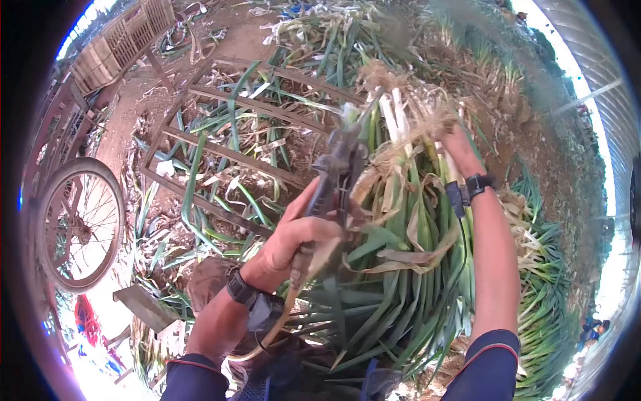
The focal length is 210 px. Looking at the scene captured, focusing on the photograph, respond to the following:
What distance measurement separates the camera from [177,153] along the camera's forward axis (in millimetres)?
808

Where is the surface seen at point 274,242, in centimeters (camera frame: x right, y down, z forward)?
(-6.7, 4.3, 21.5)

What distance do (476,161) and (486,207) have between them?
0.330 ft

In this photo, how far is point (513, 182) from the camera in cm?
122.2

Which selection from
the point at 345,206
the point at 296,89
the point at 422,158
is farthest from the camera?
the point at 296,89

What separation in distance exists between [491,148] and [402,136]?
1.20 m

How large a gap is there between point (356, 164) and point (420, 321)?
1.355 feet

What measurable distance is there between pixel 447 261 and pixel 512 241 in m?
0.30

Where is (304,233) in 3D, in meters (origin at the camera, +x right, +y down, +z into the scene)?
(-0.031, 0.030, 0.207)

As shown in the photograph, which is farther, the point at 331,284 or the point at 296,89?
the point at 296,89

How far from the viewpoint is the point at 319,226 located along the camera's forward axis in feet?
0.67

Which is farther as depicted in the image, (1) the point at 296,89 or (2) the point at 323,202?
(1) the point at 296,89

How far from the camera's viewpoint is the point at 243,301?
24.4cm

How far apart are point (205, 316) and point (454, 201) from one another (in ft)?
1.53

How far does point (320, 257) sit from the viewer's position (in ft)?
1.04

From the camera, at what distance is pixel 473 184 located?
29.9 centimetres

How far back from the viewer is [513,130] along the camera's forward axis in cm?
124.3

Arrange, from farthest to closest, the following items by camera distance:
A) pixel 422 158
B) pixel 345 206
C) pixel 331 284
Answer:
pixel 422 158 > pixel 331 284 > pixel 345 206

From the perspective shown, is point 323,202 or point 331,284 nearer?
point 323,202

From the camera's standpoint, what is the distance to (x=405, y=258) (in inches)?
15.84

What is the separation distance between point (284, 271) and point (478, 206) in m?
0.31

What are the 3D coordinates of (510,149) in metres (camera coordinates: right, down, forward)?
(1.507, -0.471, 1.231)

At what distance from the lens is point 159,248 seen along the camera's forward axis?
728mm
